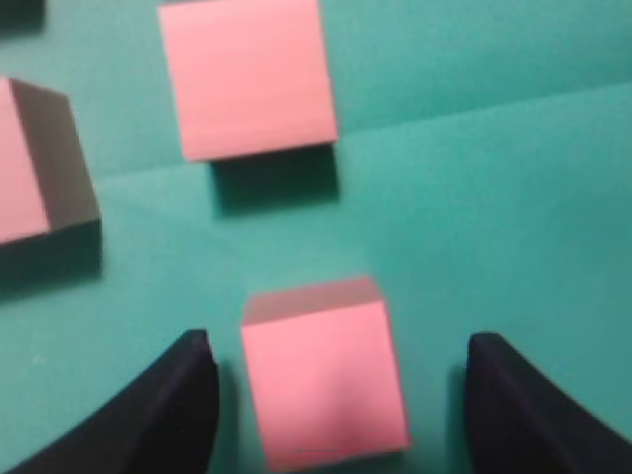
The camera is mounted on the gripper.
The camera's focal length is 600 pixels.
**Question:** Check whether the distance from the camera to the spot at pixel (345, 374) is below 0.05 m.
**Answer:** no

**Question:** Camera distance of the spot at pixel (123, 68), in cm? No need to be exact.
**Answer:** 14 cm

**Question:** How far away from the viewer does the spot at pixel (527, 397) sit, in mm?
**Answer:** 91 mm

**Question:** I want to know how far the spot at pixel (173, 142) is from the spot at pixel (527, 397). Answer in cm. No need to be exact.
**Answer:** 10 cm

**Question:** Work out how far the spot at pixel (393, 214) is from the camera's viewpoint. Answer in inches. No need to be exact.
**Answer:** 6 in

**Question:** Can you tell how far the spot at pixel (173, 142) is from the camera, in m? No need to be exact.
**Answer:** 0.14 m

